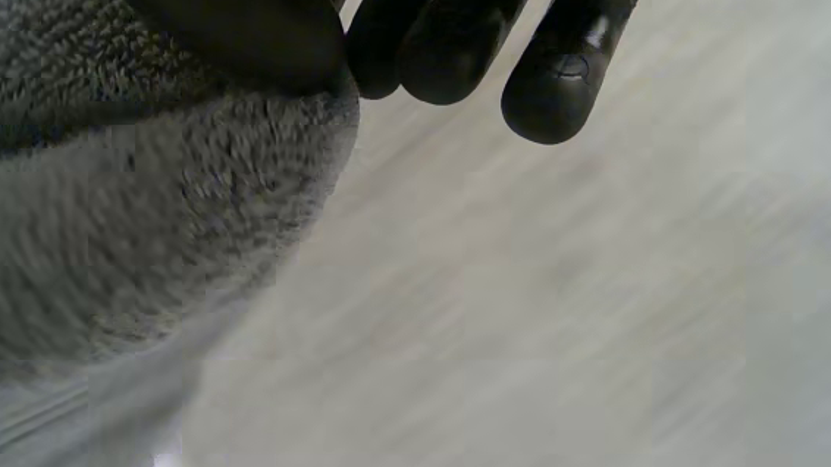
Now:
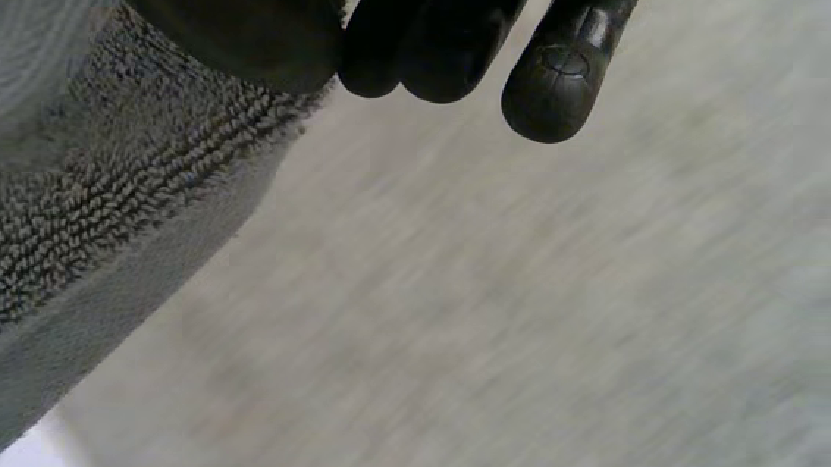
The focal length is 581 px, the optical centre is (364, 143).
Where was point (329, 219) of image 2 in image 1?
[616, 460]
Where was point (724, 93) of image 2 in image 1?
out of view
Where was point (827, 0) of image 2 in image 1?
out of view
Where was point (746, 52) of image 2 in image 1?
out of view
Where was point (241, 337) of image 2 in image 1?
out of view
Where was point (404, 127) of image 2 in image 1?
[693, 339]
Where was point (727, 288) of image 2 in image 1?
out of view
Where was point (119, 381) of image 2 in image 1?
out of view
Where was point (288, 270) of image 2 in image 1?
out of view
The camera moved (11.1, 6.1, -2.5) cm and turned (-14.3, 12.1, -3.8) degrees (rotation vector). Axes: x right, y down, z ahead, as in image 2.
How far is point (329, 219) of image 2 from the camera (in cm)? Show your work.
Match in image 1: (616, 460)
Lens distortion: small
With the camera's turn undone = (616, 460) rotated by (14.3, -12.1, 3.8) degrees = (451, 288)
Shift in x = 451 - 329 = 122 px
Pixels from centre = 451 - 364 = 87 px
Depth = (focal length · move right - pixels from centre · move ahead) / shift = (581 · 11.1 - 87 · (-2.5)) / 122 = (6449.1 - (-217.5)) / 122 = 6666.6 / 122 = 54.6 cm
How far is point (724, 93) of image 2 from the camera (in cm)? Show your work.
Match in image 1: out of view, so can't triangulate
Depth by eye ≈ 52.4 cm
